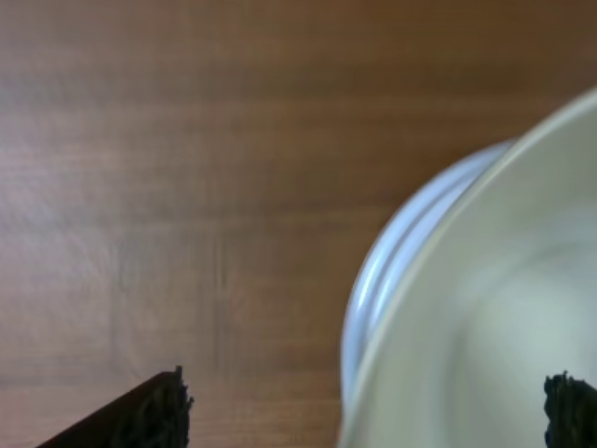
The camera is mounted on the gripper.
The photo places the spot at (x=591, y=72) at a depth of 17.9 cm.
Looking through the camera, the spot at (x=310, y=271) is about 18.4 cm away.
The spot at (x=227, y=237) appears at a camera distance of 18.6 cm.
The estimated depth of the spot at (x=297, y=293) from the camera is 18.4 cm.
The spot at (x=373, y=139) appears at a camera distance of 18.4 cm.
